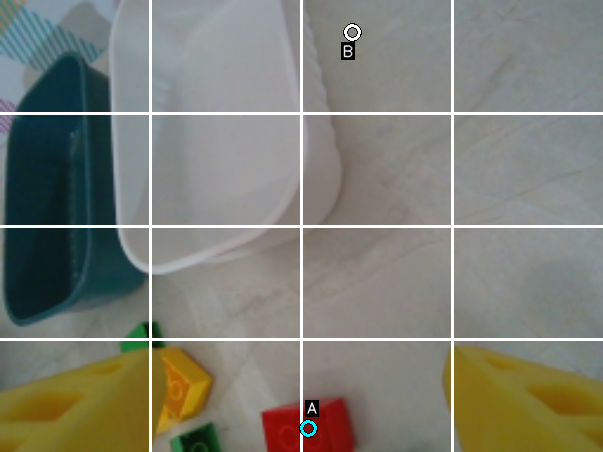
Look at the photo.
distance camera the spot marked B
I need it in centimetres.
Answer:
around 25.1 cm
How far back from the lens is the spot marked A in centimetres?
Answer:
around 20.7 cm
